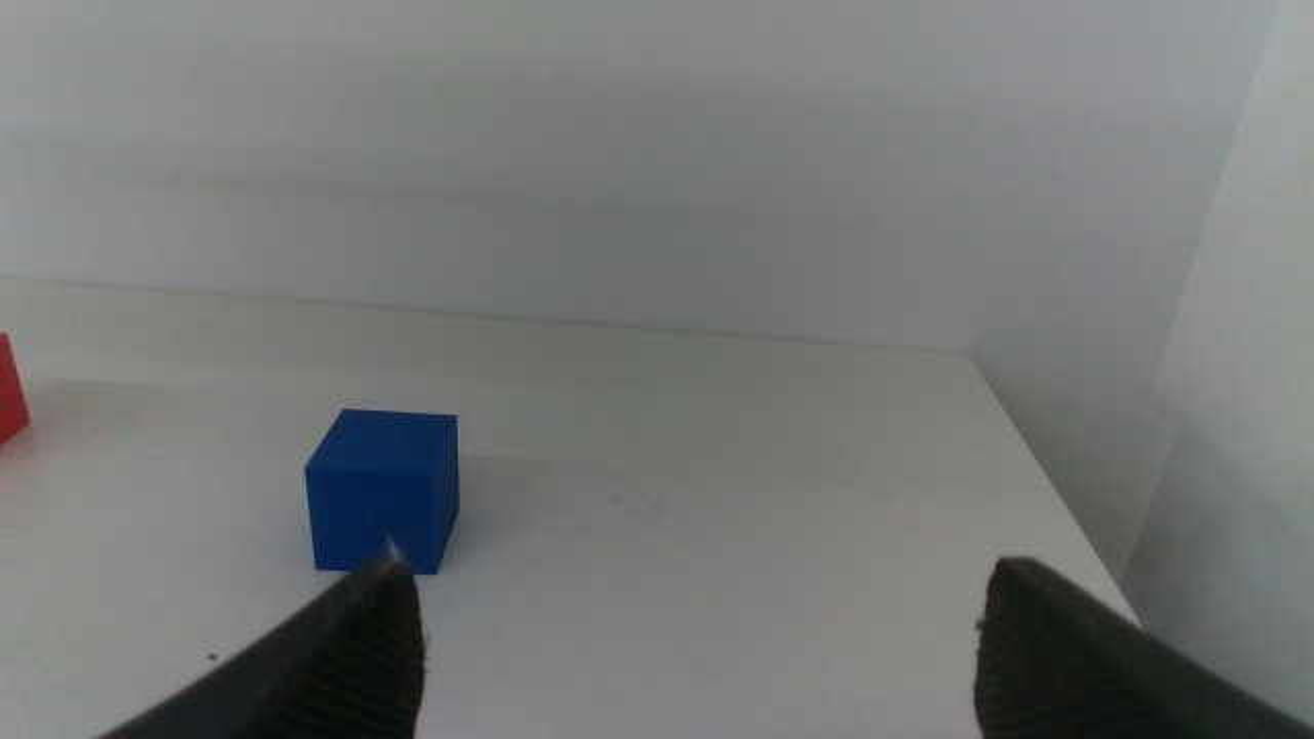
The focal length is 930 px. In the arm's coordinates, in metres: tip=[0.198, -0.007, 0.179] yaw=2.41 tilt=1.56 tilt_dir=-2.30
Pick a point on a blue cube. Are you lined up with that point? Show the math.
Blue cube: pixel (380, 469)
Going straight down, the gripper lands: below the picture
Error right in the picture: about -0.110 m
Error up in the picture: about 0.230 m
Picture right, in the arm's axes = (cos(yaw), sin(yaw)) = (cos(2.41), sin(2.41)) = (-0.744, 0.668)
Picture up, in the arm's axes = (-sin(yaw), cos(yaw)) = (-0.668, -0.744)
Move = error right * picture right + error up * picture up = -0.110 * (-0.744, 0.668) + 0.230 * (-0.668, -0.744) = (-0.072, -0.245) m
Goal = tip + move = (0.198, -0.007) + (-0.072, -0.245) = (0.126, -0.252) m
Distance to move = sqrt((-0.072)^2 + (-0.245)^2) = 0.255 m
Lined up (within 0.02 m)? 0.255 >= 0.02, so no
